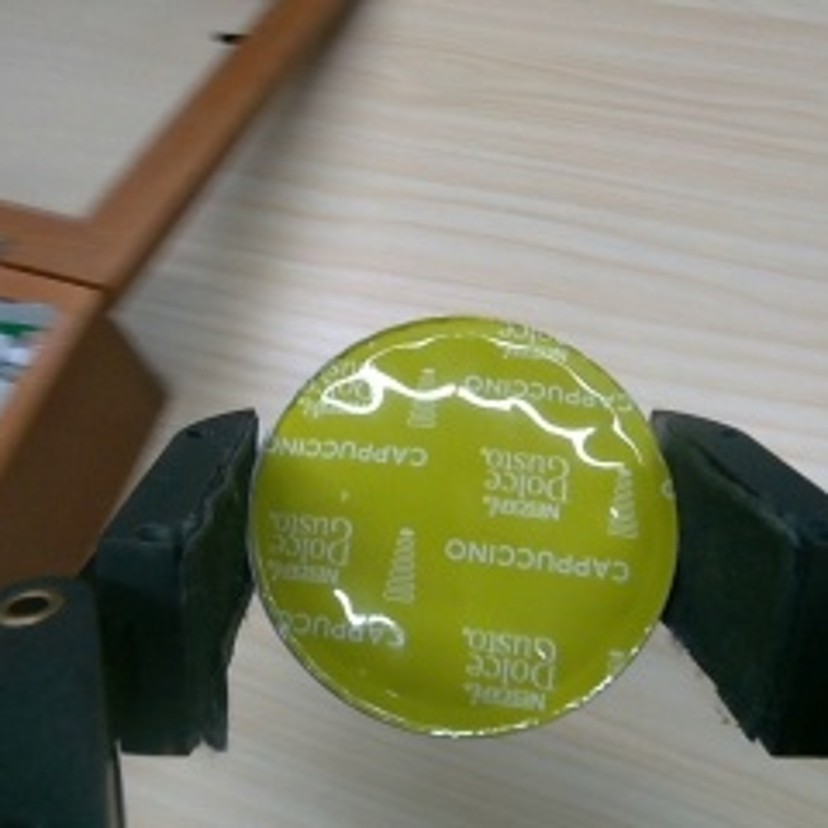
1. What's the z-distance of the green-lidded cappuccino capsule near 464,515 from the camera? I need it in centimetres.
approx. 8.6 centimetres
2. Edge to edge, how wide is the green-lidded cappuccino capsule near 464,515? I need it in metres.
approx. 0.049 metres
